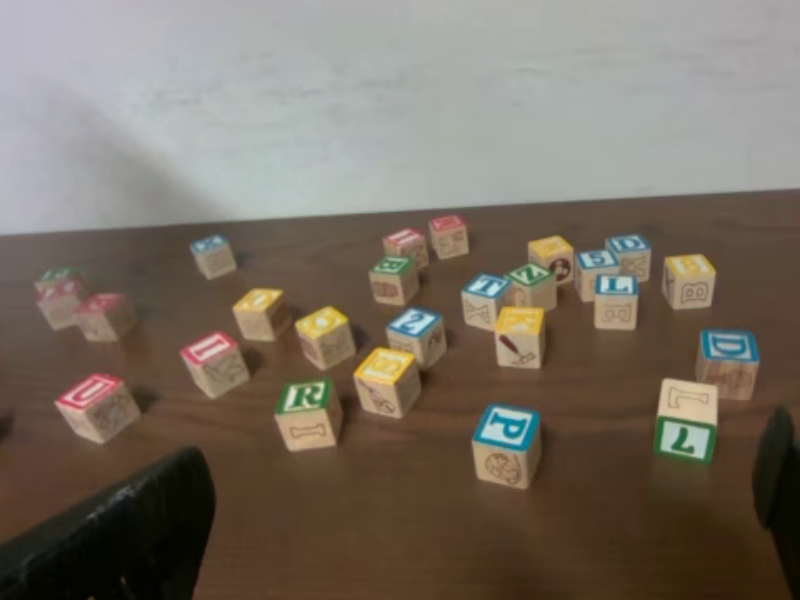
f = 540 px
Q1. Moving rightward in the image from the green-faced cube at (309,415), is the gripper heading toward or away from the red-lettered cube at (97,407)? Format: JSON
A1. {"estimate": "away from"}

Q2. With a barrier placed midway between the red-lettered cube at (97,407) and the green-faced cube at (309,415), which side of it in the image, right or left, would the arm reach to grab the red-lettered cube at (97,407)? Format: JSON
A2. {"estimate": "left"}

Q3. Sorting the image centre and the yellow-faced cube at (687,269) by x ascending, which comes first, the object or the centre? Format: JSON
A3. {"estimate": "the centre"}

